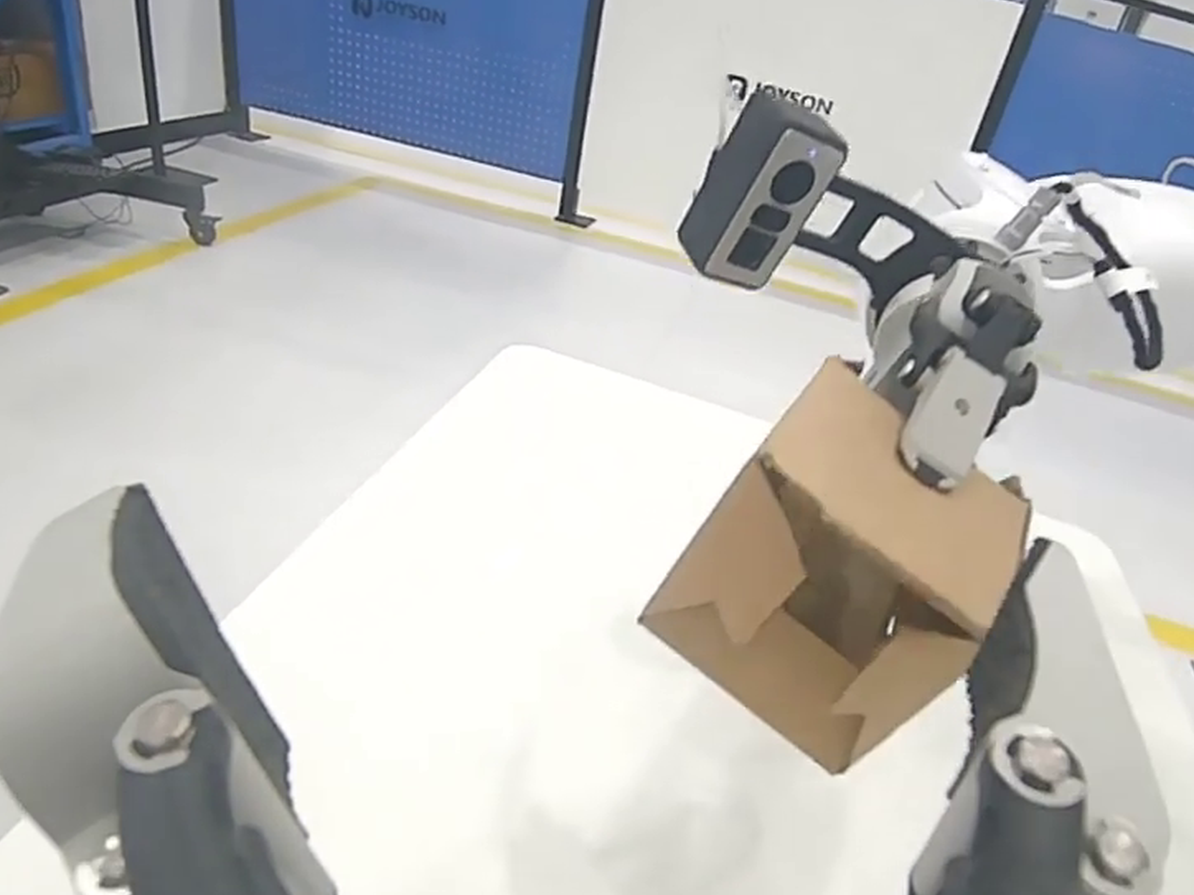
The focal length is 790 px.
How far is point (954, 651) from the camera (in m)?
0.205
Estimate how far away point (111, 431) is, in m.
1.536
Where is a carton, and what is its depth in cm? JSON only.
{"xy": [832, 592], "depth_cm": 22.9}
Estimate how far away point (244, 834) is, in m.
0.071
